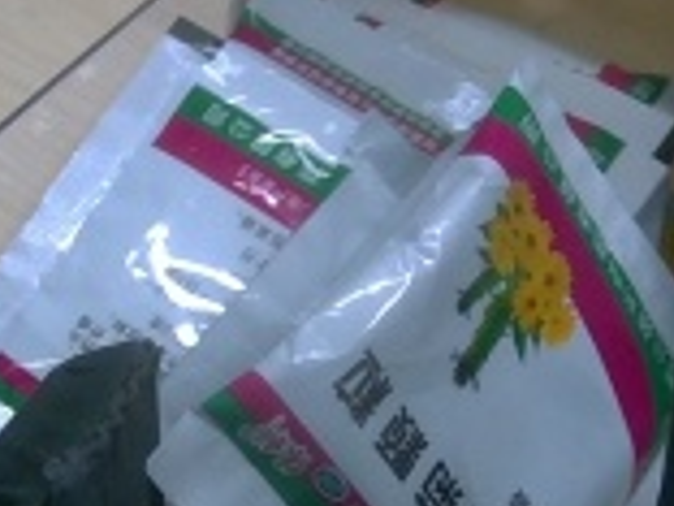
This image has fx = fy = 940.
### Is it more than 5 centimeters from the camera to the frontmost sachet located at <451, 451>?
Yes.

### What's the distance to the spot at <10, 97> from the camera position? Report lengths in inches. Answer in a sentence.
The estimated depth of the spot at <10, 97> from the camera is 15.4 inches.

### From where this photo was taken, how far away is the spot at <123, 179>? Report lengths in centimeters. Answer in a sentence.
The range from the camera to the spot at <123, 179> is 16.2 centimeters.

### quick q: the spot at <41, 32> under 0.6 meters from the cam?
Yes.

